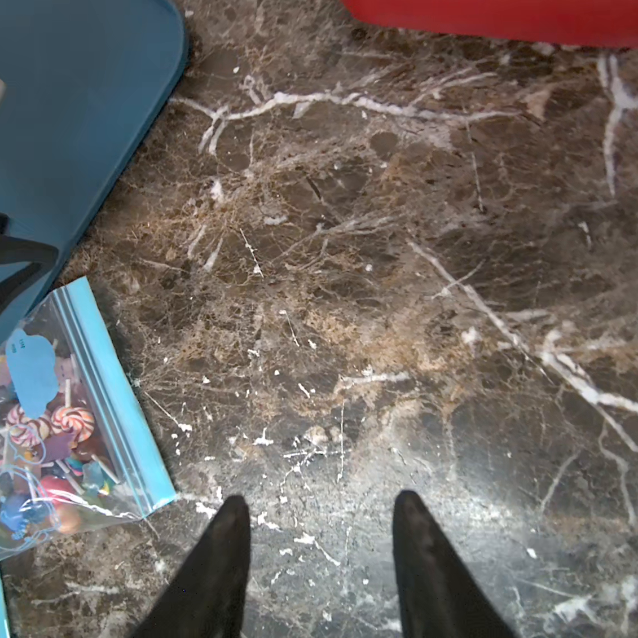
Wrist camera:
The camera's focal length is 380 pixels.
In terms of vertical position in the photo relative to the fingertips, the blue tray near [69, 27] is further up.
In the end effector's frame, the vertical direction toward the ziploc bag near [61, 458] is down.
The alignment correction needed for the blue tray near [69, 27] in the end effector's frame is 19.2 centimetres left and 13.0 centimetres up.
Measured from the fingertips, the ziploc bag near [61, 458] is 24.6 centimetres away.
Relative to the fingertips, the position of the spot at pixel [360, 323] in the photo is higher.
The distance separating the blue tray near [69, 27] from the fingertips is 35.9 centimetres.
